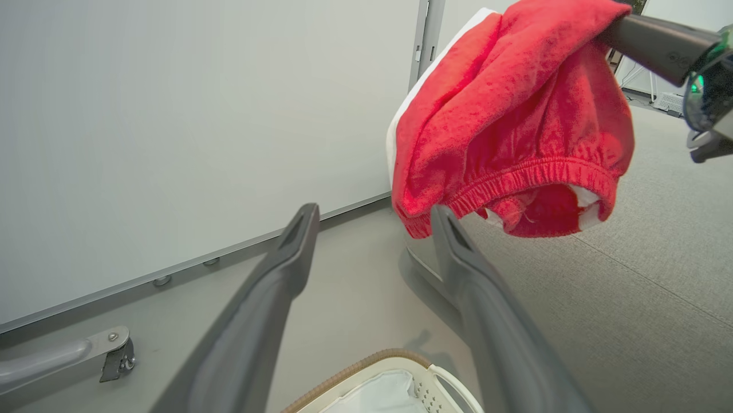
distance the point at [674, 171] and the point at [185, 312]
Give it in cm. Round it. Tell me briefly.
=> Estimated: 102 cm.
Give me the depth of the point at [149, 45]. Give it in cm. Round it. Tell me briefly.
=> Around 40 cm.
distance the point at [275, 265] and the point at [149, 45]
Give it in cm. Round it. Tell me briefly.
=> About 51 cm.
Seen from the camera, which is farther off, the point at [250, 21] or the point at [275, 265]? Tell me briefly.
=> The point at [250, 21].
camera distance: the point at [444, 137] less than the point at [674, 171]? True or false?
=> true
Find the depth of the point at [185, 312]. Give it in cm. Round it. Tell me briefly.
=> About 59 cm.
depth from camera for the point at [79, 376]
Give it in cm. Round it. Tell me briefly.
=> 47 cm.
